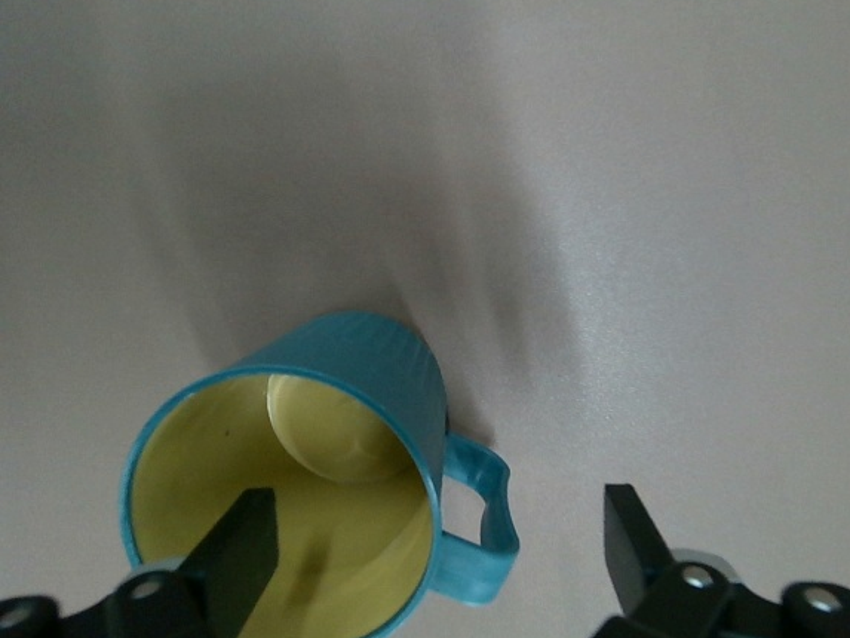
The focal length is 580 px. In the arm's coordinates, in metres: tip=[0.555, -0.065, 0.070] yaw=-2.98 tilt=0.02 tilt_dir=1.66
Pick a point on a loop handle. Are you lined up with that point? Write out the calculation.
Loop handle: pixel (490, 517)
Spot straight below the gripper: (440, 497)
Gap right in the image ≈ 0.015 m
Gap up in the image ≈ -0.020 m
Image right, in the arm's axes = (cos(yaw), sin(yaw)) = (cos(-2.98), sin(-2.98)) = (-0.987, -0.161)
Image up, in the arm's axes = (-sin(yaw), cos(yaw)) = (0.161, -0.987)
Move = gap right × image right + gap up × image up = 0.015 × (-0.987, -0.161) + (-0.020) × (0.161, -0.987) = (-0.018, 0.017) m
New position = tip + move = (0.555, -0.065) + (-0.018, 0.017) = (0.537, -0.048) m
Length of the move = √((-0.018)² + 0.017²) = 0.025 m
Lined up (within 0.02 m)? 0.025 ≥ 0.02, so no
